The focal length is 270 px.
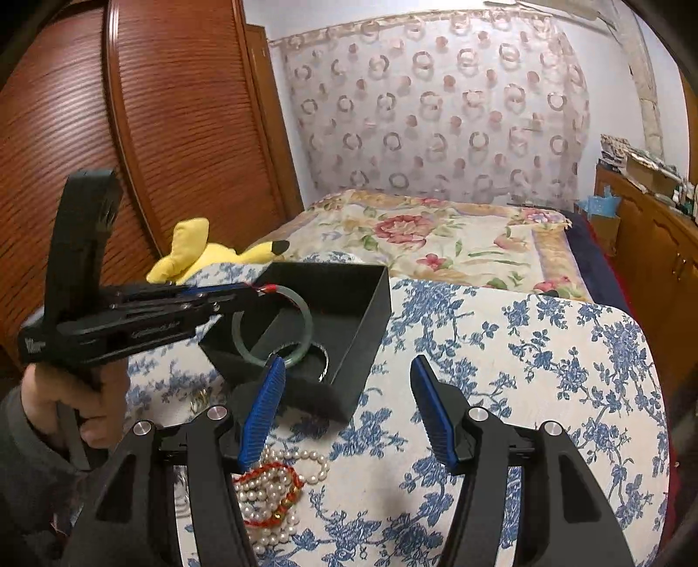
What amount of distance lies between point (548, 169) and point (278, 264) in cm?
201.6

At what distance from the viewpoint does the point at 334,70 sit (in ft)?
4.99

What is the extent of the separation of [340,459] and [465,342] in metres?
0.14

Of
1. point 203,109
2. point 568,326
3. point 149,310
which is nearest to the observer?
point 149,310

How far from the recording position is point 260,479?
14.3 cm

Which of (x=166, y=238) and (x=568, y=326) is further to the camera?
(x=166, y=238)

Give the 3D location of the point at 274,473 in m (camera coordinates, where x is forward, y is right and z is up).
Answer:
(0.145, -0.048, -0.119)

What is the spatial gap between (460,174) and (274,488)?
6.764 ft

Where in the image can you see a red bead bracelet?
(271,473)

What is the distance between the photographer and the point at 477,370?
0.20 meters

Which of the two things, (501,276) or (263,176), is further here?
(263,176)

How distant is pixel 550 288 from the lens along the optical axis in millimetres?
613

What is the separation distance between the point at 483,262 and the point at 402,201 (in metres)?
0.66

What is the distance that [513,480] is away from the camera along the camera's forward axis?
0.386 ft

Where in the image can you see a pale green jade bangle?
(279, 325)

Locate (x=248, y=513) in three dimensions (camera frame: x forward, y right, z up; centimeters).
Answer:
(12.5, -6.6, -14.6)

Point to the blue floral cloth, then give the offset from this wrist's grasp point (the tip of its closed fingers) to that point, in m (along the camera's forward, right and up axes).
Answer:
(524, 371), offset (0.051, 0.145, -0.027)

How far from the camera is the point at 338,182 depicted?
2.14m

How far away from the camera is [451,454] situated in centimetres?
6.3

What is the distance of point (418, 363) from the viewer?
108 mm
